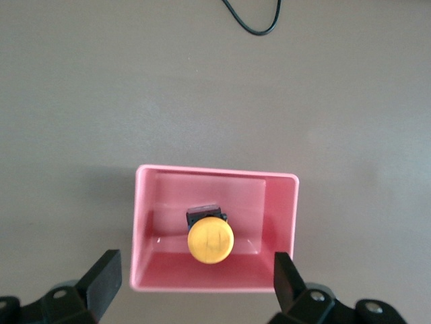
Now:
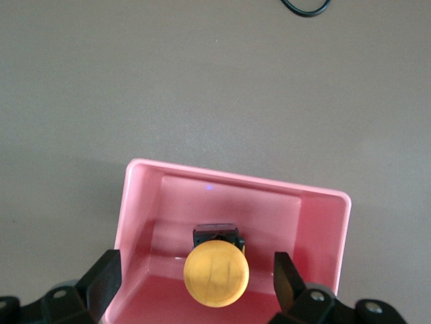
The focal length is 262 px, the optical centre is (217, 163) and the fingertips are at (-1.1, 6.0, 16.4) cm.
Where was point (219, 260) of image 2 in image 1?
[212, 230]
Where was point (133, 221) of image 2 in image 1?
[142, 212]
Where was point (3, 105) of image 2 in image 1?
[5, 125]
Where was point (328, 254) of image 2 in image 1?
[287, 219]
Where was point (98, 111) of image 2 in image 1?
[94, 124]
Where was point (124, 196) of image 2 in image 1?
[136, 194]
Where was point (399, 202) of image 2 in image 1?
[336, 175]
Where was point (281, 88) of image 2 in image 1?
[244, 95]
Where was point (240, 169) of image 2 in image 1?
[217, 161]
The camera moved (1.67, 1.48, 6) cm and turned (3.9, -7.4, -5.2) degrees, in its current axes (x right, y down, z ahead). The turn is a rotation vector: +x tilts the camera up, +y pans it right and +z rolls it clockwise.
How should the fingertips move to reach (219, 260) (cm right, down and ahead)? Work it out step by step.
Match in image 1: (212, 230)
Lens distortion: small
With the camera's turn undone = (212, 230) rotated by (-3.9, 7.4, 5.2) degrees = (239, 251)
Shift in x = 239 − 219 = 20 px
Pixels from centre = 239 − 217 = 22 px
Depth = (focal length × move right − pixels from centre × move ahead) / shift = (262 × 1.67 − 22 × 6) / 20 = (437.54 − 132) / 20 = 305.54 / 20 = 15.3 cm
Right of the camera = (x − centre x) × depth / focal length = (219 − 217) × 15.3 / 262 = 0.1 cm
Down from the camera = (y − centre y) × depth / focal length = (260 − 163) × 15.3 / 262 = 5.7 cm
From the fingertips = (right, down, depth) − fingertips = (0.1, 5.7, 15.3) − (-1.1, 6.0, 16.4) = (1.2, -0.3, -1.1) cm
Would closing now pinch that exact spot? yes
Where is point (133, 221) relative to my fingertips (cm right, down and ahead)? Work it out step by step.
Match in image 1: (142, 212)
Lens distortion: small
With the camera's turn undone = (142, 212) rotated by (-3.9, 7.4, 5.2) degrees = (172, 224)
Shift in x = 172 − 133 = 39 px
Pixels from centre = 172 − 217 = -45 px
Depth = (focal length × move right − pixels from centre × move ahead) / shift = (262 × 1.67 − (-45) × 6) / 39 = (437.54 − (-270)) / 39 = 707.54 / 39 = 18.1 cm
Right of the camera = (x − centre x) × depth / focal length = (133 − 217) × 18.1 / 262 = -5.8 cm
Down from the camera = (y − centre y) × depth / focal length = (221 − 163) × 18.1 / 262 = 4.0 cm
From the fingertips = (right, down, depth) − fingertips = (-5.8, 4.0, 18.1) − (-1.1, 6.0, 16.4) = (-4.7, -2.0, 1.7) cm
Would closing now pinch that exact spot? no
